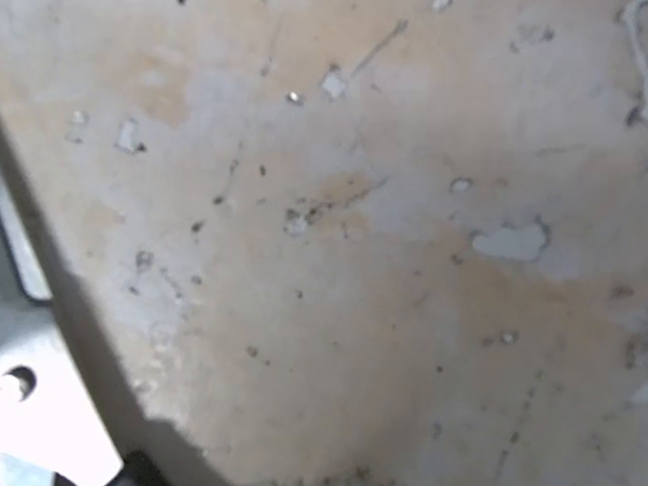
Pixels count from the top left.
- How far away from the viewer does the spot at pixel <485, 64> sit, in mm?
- 87 mm
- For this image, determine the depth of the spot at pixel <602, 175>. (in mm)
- 90 mm
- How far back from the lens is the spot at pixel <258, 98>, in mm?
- 88 mm
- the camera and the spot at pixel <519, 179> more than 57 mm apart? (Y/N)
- Y
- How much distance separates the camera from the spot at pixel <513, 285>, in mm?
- 93 mm
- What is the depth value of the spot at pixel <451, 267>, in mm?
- 92 mm
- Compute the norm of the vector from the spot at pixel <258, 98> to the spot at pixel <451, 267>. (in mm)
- 36 mm
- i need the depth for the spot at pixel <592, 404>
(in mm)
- 96 mm
